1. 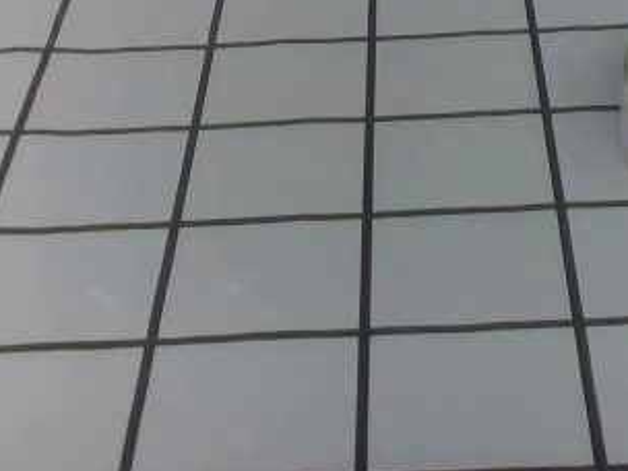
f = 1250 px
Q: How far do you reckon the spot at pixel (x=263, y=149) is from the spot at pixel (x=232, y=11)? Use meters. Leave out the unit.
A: 0.078
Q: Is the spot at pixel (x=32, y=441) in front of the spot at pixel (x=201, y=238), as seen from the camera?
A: Yes
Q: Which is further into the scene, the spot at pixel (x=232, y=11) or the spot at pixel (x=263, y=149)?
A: spot at pixel (x=232, y=11)
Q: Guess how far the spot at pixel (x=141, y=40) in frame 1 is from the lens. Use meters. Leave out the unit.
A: 0.404
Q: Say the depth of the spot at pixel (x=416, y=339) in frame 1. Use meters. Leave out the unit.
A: 0.293
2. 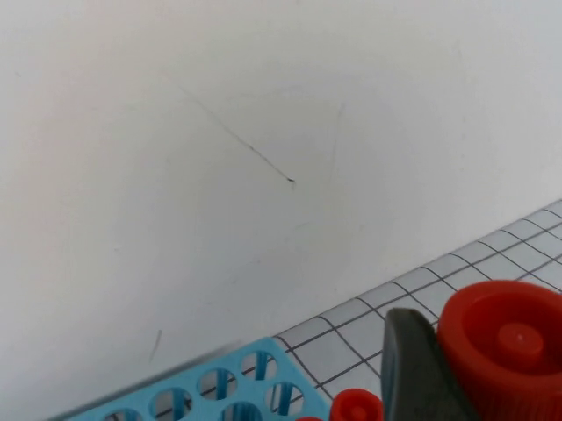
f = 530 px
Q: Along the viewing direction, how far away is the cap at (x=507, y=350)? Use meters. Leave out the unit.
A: 0.099
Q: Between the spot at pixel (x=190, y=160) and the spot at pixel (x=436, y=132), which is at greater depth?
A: spot at pixel (x=436, y=132)
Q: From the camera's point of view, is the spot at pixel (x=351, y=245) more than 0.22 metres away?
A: Yes
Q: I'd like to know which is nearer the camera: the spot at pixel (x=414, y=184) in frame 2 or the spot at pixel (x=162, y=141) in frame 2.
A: spot at pixel (x=162, y=141) in frame 2
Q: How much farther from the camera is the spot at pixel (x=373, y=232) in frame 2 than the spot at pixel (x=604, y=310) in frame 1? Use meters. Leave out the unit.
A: 0.197
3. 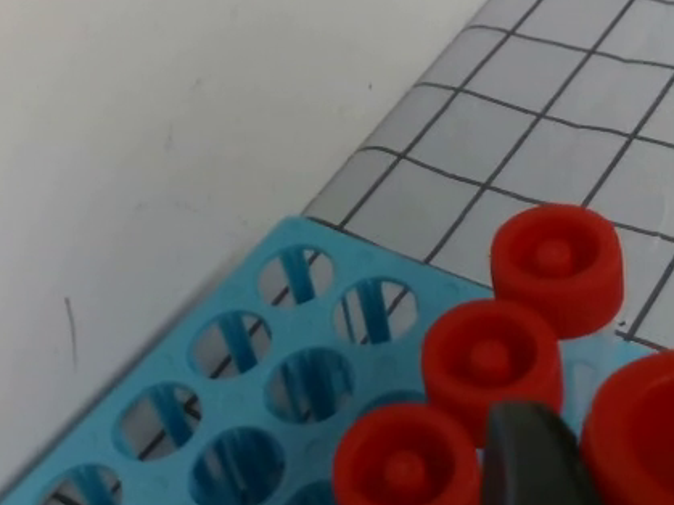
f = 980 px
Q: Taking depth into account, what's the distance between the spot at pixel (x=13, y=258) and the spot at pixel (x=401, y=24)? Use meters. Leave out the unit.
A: 0.218
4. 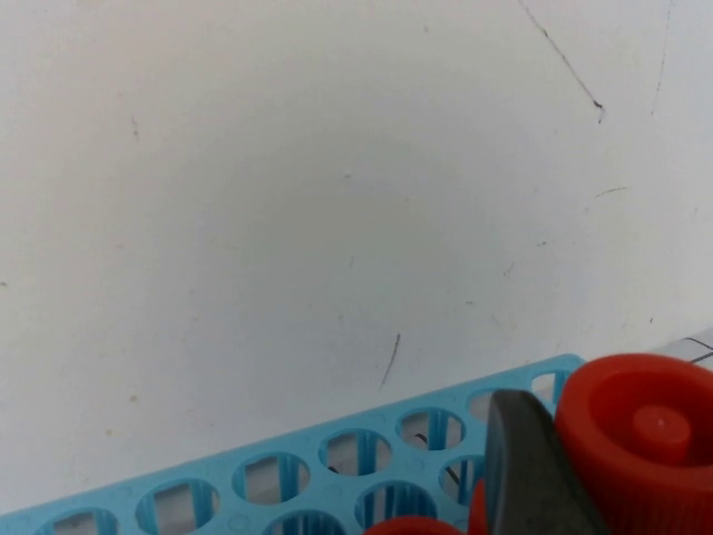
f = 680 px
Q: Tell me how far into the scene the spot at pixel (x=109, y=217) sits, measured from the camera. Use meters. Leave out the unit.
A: 0.240
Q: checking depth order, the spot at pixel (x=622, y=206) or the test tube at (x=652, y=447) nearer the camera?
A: test tube at (x=652, y=447)
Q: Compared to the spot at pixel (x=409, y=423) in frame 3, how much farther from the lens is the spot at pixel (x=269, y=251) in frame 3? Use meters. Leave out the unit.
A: 0.138
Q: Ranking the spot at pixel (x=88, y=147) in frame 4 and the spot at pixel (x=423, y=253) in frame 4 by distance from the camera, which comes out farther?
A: spot at pixel (x=423, y=253) in frame 4
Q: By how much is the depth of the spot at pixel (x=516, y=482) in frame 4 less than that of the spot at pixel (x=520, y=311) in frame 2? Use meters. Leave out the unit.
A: 0.024
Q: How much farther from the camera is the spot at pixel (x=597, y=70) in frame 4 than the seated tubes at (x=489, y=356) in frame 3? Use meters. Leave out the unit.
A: 0.100
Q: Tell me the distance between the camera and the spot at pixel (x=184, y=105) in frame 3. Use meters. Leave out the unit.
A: 0.343
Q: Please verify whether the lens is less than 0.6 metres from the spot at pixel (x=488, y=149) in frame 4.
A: Yes
